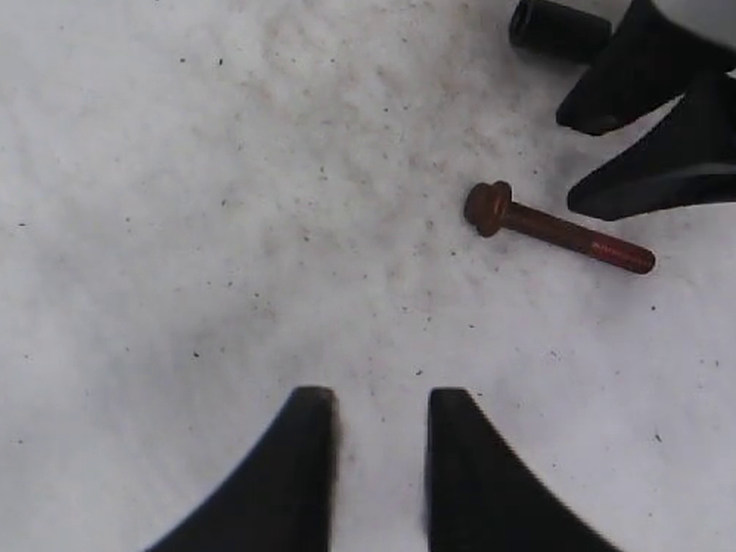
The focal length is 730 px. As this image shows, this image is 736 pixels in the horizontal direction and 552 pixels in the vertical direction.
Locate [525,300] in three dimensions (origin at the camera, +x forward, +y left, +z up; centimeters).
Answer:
(25.9, -5.6, -0.9)

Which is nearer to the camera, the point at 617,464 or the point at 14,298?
the point at 14,298

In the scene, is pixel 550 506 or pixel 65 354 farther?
pixel 65 354

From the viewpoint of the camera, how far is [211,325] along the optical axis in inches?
9.05

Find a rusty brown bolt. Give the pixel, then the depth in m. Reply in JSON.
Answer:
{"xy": [556, 228], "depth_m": 0.257}

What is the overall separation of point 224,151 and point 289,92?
0.031 m

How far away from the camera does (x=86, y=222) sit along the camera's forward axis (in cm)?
22.5

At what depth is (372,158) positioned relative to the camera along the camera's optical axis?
252 mm

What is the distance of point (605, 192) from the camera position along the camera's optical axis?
0.220 metres

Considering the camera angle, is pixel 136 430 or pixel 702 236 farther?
pixel 702 236

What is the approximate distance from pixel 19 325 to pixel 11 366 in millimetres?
12

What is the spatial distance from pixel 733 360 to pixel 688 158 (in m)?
0.125

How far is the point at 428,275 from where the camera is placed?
0.251 meters

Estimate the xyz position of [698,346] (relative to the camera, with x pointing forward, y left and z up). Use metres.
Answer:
(0.275, -0.123, -0.026)

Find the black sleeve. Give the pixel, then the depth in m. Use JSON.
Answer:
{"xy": [559, 27], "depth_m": 0.261}

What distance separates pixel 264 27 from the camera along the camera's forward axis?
0.249 m

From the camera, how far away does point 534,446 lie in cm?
25.2

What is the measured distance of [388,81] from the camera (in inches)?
10.15

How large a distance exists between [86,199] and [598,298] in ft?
0.587
